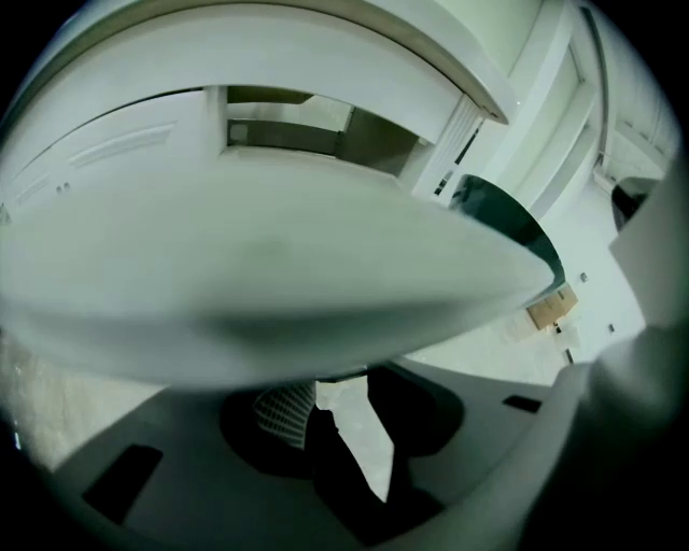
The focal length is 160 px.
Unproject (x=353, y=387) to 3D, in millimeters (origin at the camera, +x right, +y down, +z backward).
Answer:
(38, 415, -532)

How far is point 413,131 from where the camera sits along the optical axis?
163 millimetres

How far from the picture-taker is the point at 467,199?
56.1 centimetres

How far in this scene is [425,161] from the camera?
201mm

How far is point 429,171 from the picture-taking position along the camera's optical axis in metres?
0.215

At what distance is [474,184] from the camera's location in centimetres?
49.9

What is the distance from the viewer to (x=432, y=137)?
170mm

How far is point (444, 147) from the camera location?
0.599 feet

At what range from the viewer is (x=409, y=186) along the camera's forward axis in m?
0.240

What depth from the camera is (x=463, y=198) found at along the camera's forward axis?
0.585 meters
